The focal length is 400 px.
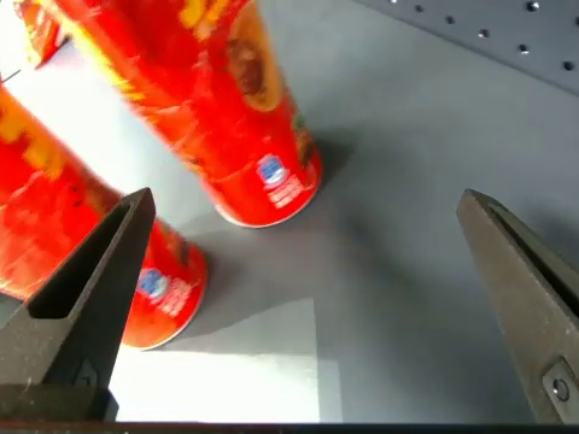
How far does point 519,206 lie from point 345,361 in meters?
0.106

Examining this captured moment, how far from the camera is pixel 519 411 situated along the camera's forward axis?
0.483 ft

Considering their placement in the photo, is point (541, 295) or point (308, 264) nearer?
point (541, 295)

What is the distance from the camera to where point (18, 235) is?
0.120 m

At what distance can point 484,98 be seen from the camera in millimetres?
218

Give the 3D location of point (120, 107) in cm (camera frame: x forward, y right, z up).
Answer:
(33.5, -14.8, 9.5)

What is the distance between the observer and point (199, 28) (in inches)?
5.19

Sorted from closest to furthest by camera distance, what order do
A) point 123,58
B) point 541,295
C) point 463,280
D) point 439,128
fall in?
point 541,295
point 123,58
point 463,280
point 439,128

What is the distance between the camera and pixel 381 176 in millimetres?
214

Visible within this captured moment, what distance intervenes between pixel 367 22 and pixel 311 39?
41mm

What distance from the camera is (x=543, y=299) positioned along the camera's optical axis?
0.274 feet

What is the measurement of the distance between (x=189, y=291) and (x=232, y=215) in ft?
0.154

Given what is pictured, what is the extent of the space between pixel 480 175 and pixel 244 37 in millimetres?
130

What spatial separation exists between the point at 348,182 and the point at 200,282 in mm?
97

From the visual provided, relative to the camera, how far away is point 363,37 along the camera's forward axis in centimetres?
27.5

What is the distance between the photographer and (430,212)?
7.69 inches

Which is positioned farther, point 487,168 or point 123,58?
point 487,168

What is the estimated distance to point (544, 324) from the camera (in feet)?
0.274

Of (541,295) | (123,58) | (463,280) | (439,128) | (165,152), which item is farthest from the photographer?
(165,152)

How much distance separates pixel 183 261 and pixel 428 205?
0.411ft

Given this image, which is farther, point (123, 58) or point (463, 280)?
point (463, 280)

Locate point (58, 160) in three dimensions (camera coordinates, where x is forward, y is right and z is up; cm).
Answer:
(12.7, -7.7, 1.9)

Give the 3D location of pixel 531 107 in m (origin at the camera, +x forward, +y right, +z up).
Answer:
(0.206, 0.124, 0.056)
